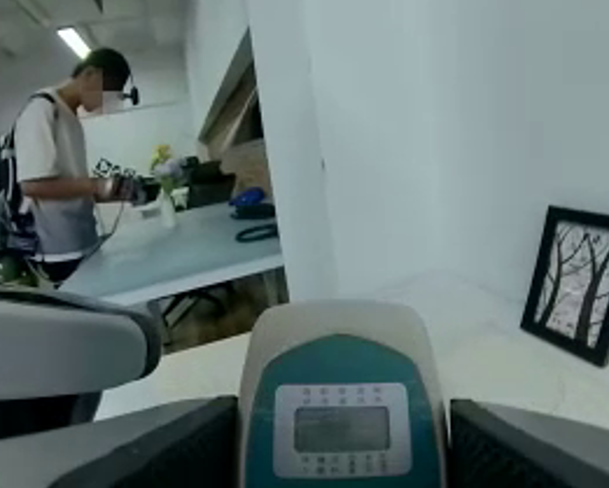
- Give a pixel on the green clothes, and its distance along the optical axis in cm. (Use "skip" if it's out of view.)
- skip
